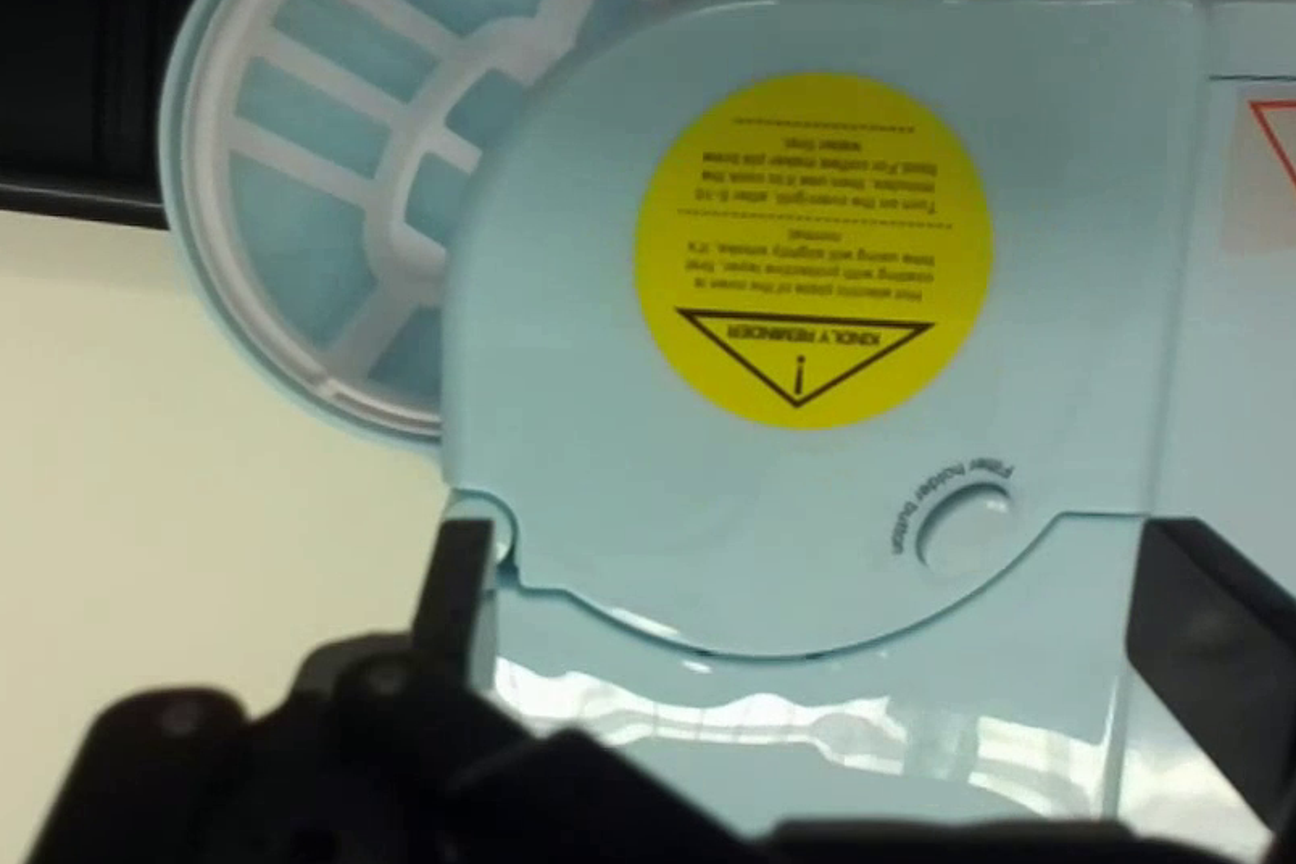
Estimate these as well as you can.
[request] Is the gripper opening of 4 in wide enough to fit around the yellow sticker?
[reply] Yep.
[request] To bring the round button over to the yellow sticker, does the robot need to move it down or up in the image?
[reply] Up.
